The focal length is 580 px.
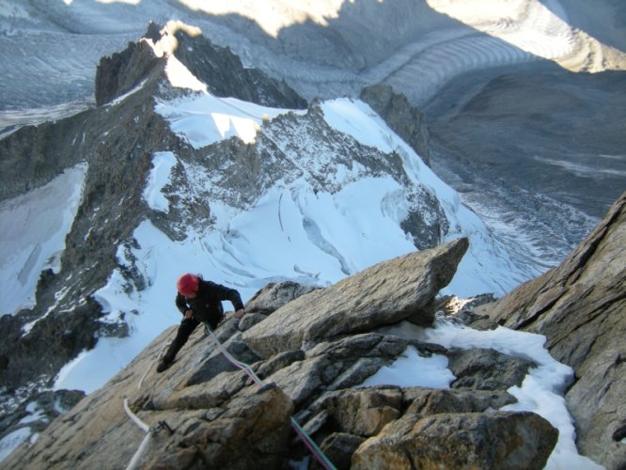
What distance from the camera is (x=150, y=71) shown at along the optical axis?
25.5 metres

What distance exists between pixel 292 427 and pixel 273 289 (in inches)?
159

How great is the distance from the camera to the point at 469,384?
18.8 ft

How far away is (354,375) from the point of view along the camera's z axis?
5.54 m

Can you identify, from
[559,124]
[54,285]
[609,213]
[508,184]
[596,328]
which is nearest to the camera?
[596,328]

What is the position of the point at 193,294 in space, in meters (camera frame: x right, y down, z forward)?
(-1.51, 0.75, 7.39)

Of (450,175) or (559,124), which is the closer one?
(450,175)

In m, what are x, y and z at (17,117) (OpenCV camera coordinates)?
(-27.24, -10.79, 53.91)

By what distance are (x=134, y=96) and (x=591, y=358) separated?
2094 centimetres

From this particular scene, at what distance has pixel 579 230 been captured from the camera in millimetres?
43344

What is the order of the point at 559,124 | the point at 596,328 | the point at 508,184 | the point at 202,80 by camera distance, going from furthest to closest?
the point at 559,124, the point at 508,184, the point at 202,80, the point at 596,328

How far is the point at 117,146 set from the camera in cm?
2081

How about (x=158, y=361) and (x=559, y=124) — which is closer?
(x=158, y=361)

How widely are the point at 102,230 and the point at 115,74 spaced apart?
15438 mm

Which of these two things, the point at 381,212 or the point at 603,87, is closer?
the point at 381,212

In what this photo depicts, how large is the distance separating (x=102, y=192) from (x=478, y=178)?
41.8 m

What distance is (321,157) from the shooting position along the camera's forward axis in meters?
24.5

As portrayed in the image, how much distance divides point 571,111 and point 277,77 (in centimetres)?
3575

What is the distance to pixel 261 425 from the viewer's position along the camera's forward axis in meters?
4.64

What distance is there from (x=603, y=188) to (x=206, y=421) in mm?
53553

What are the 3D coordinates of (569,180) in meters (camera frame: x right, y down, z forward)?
(23.35, -5.01, 53.31)

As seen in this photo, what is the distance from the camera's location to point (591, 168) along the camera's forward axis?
55.5m

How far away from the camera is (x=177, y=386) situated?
6.50m
